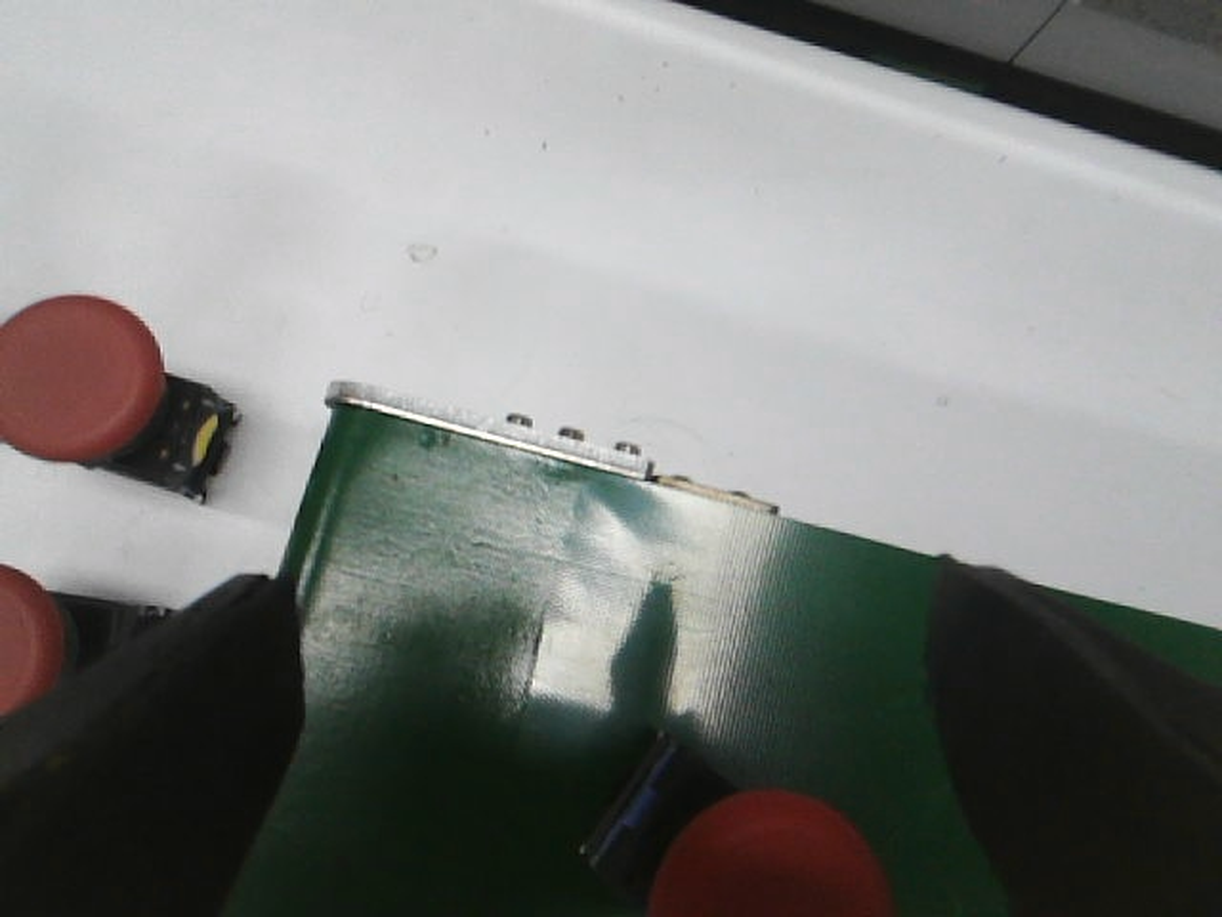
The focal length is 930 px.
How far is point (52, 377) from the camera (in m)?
0.207
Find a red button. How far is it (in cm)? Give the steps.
Pixel: (83, 373)
Opposite edges: (83, 297), (83, 461)
Span in pixels = 461 - 297 = 164 px
Real span: about 3.7 cm
Distance from the camera = focal length * real span / span in pixels = 930 * 3.7 / 164 = 21.0 cm
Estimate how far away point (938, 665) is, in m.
0.103
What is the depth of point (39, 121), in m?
0.297
